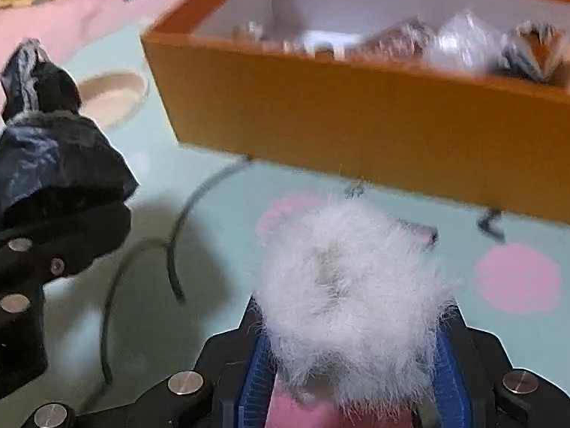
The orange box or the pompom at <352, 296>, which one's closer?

The pompom

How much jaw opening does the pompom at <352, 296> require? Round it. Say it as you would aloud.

Four centimetres

